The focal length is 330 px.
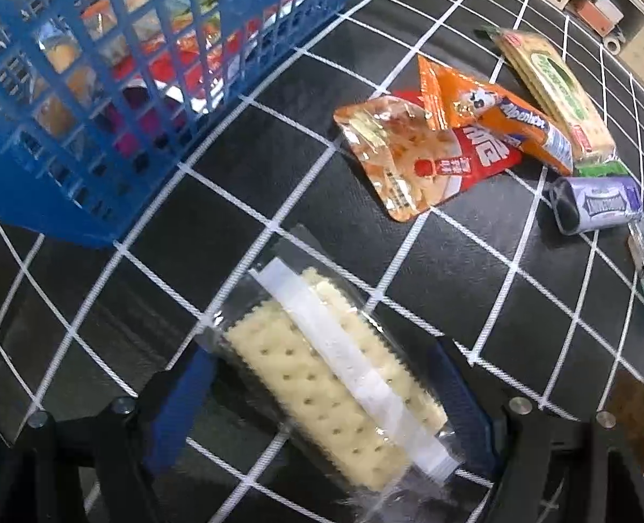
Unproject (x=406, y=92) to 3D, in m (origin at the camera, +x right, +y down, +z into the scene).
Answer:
(0.045, -0.088, 0.152)

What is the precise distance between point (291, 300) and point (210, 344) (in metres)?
0.03

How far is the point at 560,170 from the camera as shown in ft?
0.46

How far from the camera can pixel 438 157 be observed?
0.14m

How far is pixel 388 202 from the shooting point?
0.14 metres

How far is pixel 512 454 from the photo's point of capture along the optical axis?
55mm

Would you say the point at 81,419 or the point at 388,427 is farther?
the point at 388,427

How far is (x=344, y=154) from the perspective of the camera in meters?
0.14

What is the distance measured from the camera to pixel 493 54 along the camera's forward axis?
0.17 m

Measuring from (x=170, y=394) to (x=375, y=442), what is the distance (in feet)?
0.23

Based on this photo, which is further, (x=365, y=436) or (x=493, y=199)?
(x=493, y=199)

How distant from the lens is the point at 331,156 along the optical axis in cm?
14.1

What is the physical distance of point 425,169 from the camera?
0.457ft

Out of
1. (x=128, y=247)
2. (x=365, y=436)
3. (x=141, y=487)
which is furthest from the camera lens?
(x=128, y=247)

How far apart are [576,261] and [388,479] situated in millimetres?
143

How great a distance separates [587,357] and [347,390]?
0.444 feet

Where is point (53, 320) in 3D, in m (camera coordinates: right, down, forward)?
(-0.125, 0.029, 0.114)

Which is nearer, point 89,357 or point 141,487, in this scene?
point 141,487

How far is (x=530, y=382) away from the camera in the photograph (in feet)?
0.41

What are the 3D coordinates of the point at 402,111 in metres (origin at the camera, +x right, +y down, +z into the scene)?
(0.039, -0.072, 0.145)

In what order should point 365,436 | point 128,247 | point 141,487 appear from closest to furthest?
point 141,487
point 365,436
point 128,247

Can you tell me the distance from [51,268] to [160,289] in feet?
0.21

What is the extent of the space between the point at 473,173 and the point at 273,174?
0.307 ft
